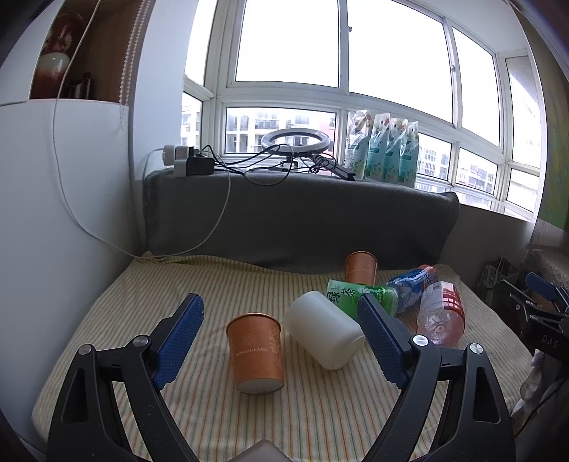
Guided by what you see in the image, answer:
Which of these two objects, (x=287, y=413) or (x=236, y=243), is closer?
(x=287, y=413)

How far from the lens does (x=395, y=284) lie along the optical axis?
330 millimetres

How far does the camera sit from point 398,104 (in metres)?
1.009

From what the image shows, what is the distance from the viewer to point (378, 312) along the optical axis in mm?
90

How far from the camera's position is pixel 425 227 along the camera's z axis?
0.485 m

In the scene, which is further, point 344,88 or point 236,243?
point 344,88

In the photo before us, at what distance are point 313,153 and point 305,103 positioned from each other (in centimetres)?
59.7

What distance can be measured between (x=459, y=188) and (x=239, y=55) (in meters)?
1.691

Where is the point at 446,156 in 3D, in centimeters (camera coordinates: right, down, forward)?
(116.2, -55.8, 112.9)

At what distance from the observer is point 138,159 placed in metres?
0.455

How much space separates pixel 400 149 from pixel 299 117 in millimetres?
715

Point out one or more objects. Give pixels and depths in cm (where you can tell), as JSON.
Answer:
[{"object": "white wall", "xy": [53, 213]}, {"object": "white cup", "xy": [323, 334], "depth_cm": 23.4}, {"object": "orange paper cup", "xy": [255, 354], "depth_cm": 20.4}, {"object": "grey cushion", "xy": [299, 220], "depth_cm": 47.3}]

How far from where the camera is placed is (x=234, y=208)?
45.7 cm

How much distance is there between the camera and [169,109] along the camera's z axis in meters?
0.554

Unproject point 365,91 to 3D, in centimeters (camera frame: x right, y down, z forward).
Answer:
(50.0, -85.9, 101.4)

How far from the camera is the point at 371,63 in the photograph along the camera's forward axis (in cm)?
93.1

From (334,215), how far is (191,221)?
0.321 meters

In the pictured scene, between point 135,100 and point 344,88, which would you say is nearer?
point 135,100
